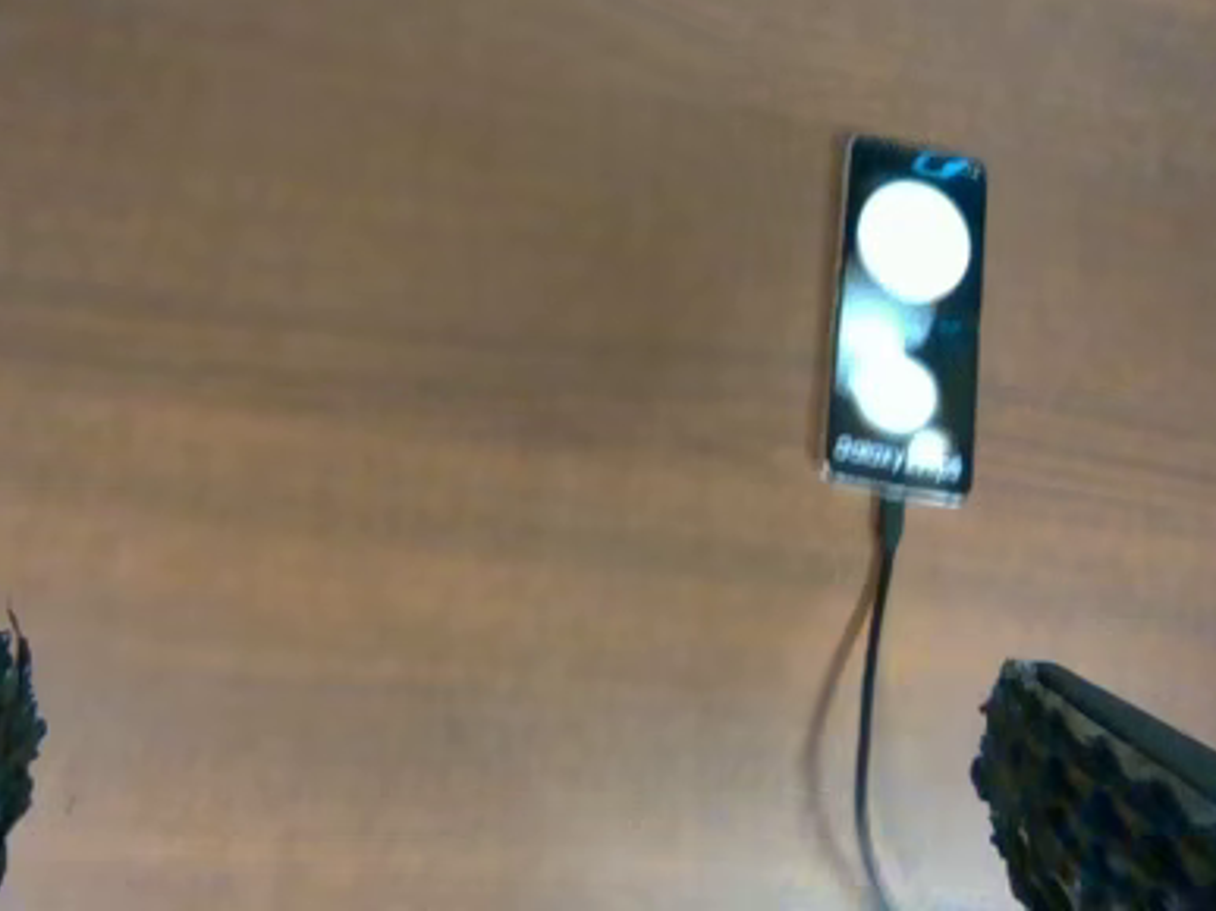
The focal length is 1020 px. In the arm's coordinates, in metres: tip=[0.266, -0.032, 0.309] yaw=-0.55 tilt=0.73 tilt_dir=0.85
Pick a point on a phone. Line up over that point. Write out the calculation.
Phone: pixel (906, 325)
Going straight down, the gripper lands at: (396, 642)
Gap right in the picture ≈ 0.225 m
Gap up in the picture ≈ 0.142 m
Picture right, in the arm's axes = (cos(yaw), sin(yaw)) = (cos(-0.55), sin(-0.55)) = (0.853, -0.523)
Picture up, in the arm's axes = (-sin(yaw), cos(yaw)) = (0.523, 0.853)
Move = gap right * picture right + gap up * picture up = 0.225 * (0.853, -0.523) + 0.142 * (0.523, 0.853) = (0.266, 0.003) m
New position = tip + move = (0.266, -0.032) + (0.266, 0.003) = (0.532, -0.029) m
Length of the move = sqrt(0.266^2 + 0.003^2) = 0.266 m
Lined up before moving (within 0.02 m)? 0.266 >= 0.02, so no
